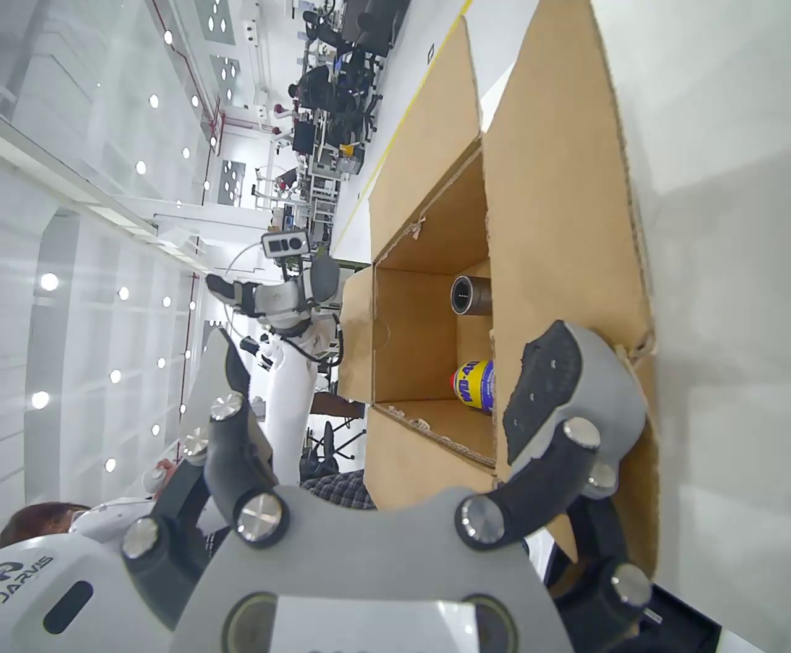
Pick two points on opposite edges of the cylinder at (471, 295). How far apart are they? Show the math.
True size ~ 5.0 cm
Endpoints: (471, 276), (471, 315)
Apparent size = 315 - 276 = 39 px
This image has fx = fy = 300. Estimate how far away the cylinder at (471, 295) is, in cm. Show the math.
Distance from the camera = focal length * true size / apparent size = 300 * 5.0 / 39 = 38.5 cm
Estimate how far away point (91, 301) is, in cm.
399.4
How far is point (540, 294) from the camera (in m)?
0.14
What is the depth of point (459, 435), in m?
0.26
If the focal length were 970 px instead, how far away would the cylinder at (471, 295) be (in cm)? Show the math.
Distance from the camera = focal length * true size / apparent size = 970 * 5.0 / 39 = 124.4 cm
